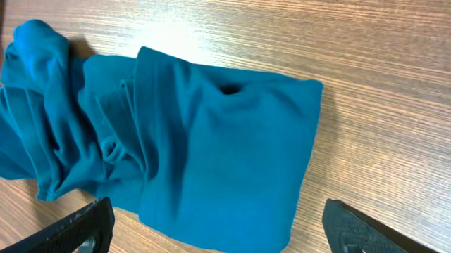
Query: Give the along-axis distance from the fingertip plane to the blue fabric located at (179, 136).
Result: 123 mm
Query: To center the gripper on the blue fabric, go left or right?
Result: left
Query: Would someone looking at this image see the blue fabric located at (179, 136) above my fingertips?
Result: yes
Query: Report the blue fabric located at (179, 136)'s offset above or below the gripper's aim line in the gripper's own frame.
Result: down 29 mm
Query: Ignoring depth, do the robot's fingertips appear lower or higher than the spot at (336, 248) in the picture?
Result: higher
